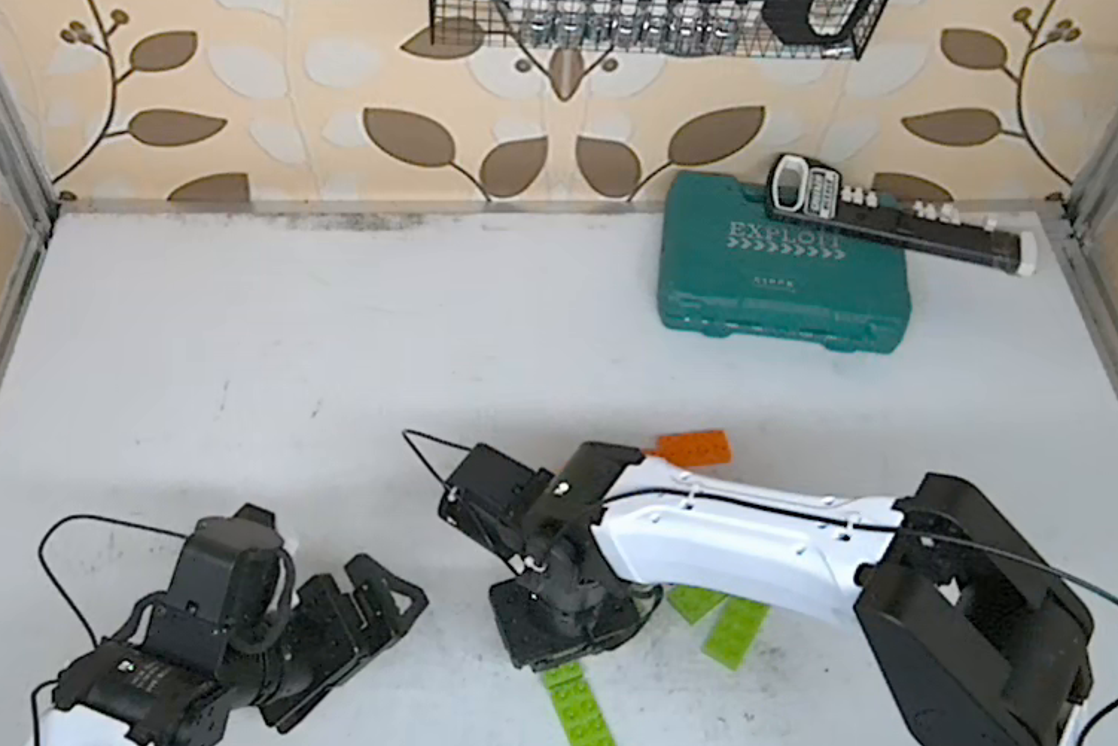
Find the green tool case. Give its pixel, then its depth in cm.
(734, 267), 112.0 cm
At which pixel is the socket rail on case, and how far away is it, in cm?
(809, 189), 115.1 cm
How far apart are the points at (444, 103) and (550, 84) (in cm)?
11.3
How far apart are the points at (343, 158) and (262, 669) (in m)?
0.648
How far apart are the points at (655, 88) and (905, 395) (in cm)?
39.9
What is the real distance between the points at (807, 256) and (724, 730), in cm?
47.9
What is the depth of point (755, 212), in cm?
115.7
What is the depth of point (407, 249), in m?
1.206
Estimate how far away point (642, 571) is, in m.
0.643
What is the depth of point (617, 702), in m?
0.884
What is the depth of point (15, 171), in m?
1.207
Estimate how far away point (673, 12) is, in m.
0.888
